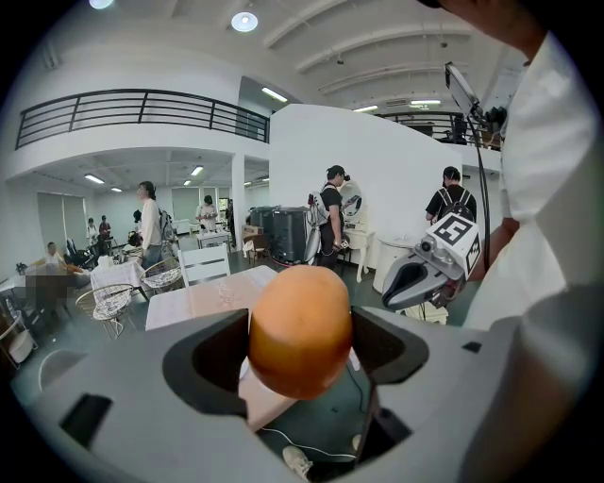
closer to camera: the spot at pixel [271, 218] or the spot at pixel [248, 335]?
Options: the spot at pixel [248, 335] | the spot at pixel [271, 218]
the spot at pixel [248, 335]
What depth would a depth sensor at the camera report for the spot at pixel [300, 166]?
Options: 4.29 metres | 2.89 metres
2.89 metres
Quick one: depth of the spot at pixel [260, 258]?
Options: 2.97 metres | 6.40 metres | 13.79 metres
2.97 metres
Tell me: the spot at pixel [202, 181] or the spot at pixel [352, 166], which is nearer the camera?
Options: the spot at pixel [352, 166] | the spot at pixel [202, 181]
the spot at pixel [352, 166]
